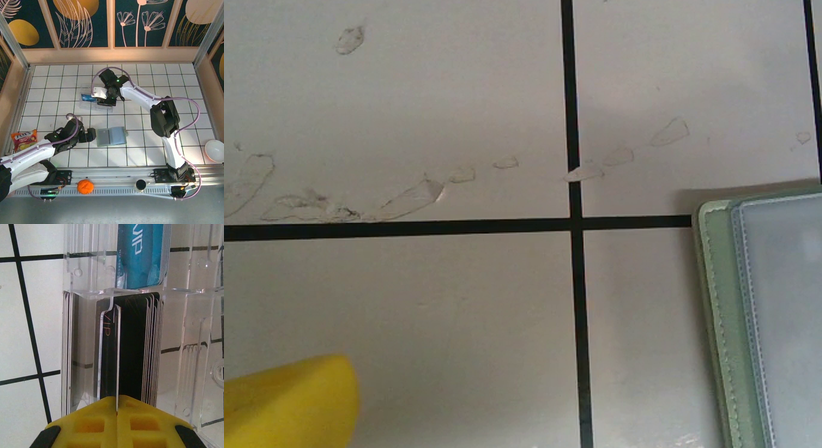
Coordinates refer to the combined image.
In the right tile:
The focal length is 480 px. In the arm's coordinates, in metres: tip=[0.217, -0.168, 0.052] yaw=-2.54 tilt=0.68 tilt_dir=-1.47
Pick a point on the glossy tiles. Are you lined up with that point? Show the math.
Glossy tiles: pixel (418, 313)
Where the gripper would land if it went straight down: (532, 346)
Error right in the picture ~ -0.031 m
Error up in the picture ~ 0.011 m
Picture right, in the arm's axes = (cos(yaw), sin(yaw)) = (cos(-2.54), sin(-2.54)) = (-0.824, -0.566)
Picture up, in the arm's axes = (-sin(yaw), cos(yaw)) = (0.566, -0.824)
Move = error right * picture right + error up * picture up = -0.031 * (-0.824, -0.566) + 0.011 * (0.566, -0.824) = (0.032, 0.008) m
Target = tip + move = (0.217, -0.168) + (0.032, 0.008) = (0.249, -0.160) m
Distance to move = sqrt(0.032**2 + 0.008**2) = 0.033 m
Lined up (within 0.02 m)? 0.033 >= 0.02, so no
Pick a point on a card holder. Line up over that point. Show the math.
Card holder: pixel (801, 324)
Where the gripper would land if it went straight down: (532, 346)
Error right in the picture ~ 0.089 m
Error up in the picture ~ 0.004 m
Picture right, in the arm's axes = (cos(yaw), sin(yaw)) = (cos(-2.54), sin(-2.54)) = (-0.824, -0.566)
Picture up, in the arm's axes = (-sin(yaw), cos(yaw)) = (0.566, -0.824)
Move = error right * picture right + error up * picture up = 0.089 * (-0.824, -0.566) + 0.004 * (0.566, -0.824) = (-0.071, -0.054) m
Target = tip + move = (0.217, -0.168) + (-0.071, -0.054) = (0.146, -0.222) m
Distance to move = sqrt((-0.071)**2 + (-0.054)**2) = 0.089 m
Lined up to begin with (within 0.02 m)? 0.089 >= 0.02, so no
